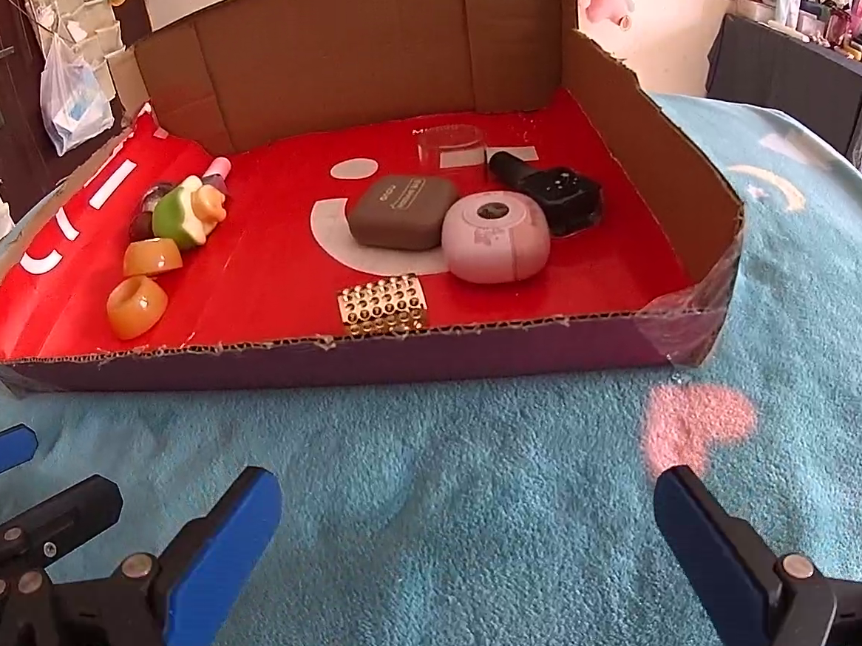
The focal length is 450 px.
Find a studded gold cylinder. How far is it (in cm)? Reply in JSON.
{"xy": [382, 306], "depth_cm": 15.6}
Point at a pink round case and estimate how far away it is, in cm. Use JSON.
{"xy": [496, 238], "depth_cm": 17.6}
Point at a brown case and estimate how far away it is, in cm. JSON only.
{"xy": [402, 212], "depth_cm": 20.3}
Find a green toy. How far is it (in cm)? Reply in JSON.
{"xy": [183, 216], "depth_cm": 21.6}
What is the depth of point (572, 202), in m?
0.198
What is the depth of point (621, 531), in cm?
12.1
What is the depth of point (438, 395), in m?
0.160
